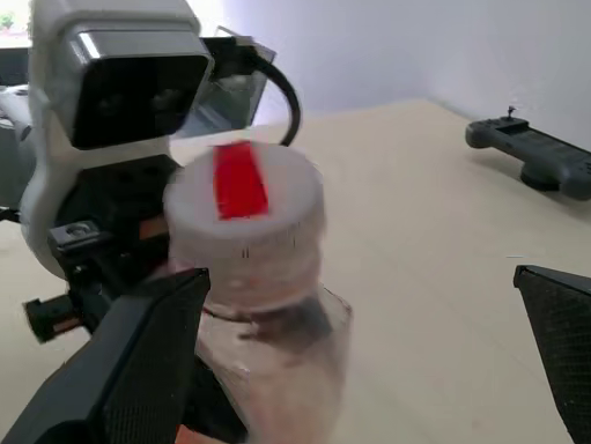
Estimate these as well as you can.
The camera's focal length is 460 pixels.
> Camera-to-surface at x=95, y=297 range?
0.156 m
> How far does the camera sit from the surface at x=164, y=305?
0.079 m
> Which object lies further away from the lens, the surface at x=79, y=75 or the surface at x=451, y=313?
The surface at x=451, y=313
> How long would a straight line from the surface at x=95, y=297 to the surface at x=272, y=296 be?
0.071 m
